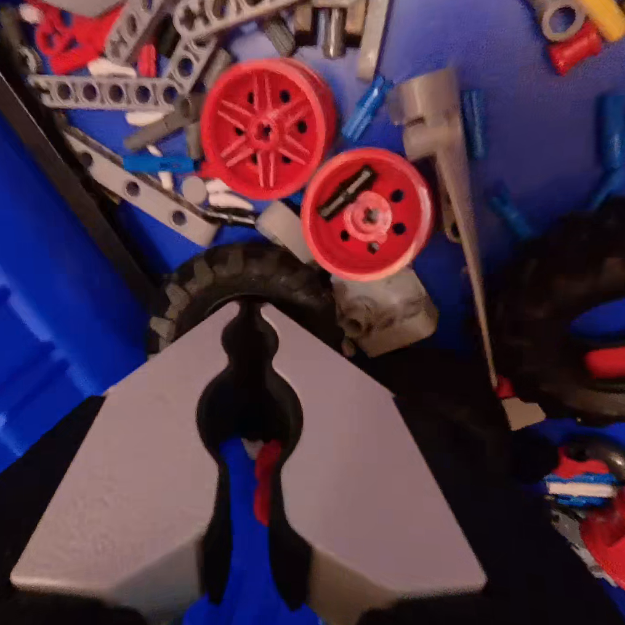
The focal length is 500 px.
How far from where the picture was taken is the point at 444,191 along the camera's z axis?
134mm

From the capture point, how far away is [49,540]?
6.3 centimetres

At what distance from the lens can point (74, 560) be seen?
60 mm

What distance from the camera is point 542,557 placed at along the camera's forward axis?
0.228ft

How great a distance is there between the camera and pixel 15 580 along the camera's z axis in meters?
0.057

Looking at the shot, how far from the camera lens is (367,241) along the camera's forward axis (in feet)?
0.438
